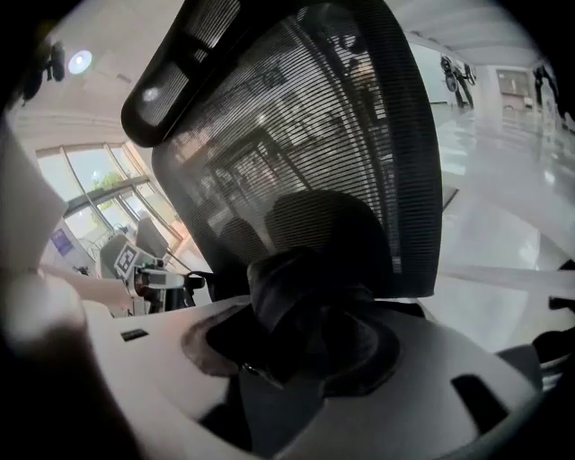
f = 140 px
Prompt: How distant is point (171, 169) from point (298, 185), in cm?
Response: 29

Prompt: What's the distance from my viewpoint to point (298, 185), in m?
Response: 0.15

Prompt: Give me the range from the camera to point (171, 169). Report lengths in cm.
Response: 23

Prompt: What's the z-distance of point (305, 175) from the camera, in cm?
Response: 14

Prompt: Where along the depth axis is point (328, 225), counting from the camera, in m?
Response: 0.16

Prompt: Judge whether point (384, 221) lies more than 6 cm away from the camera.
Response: yes

